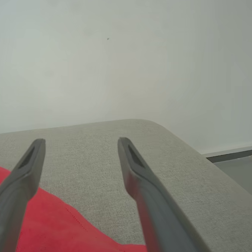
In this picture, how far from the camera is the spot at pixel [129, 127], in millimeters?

457 mm

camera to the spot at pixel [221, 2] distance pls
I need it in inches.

25.3 in

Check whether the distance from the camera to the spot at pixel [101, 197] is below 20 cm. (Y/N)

N

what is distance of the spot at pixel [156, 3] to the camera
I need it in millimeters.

572 mm

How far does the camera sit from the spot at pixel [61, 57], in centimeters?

52.4 cm

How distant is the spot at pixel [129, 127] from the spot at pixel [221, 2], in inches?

20.3 in

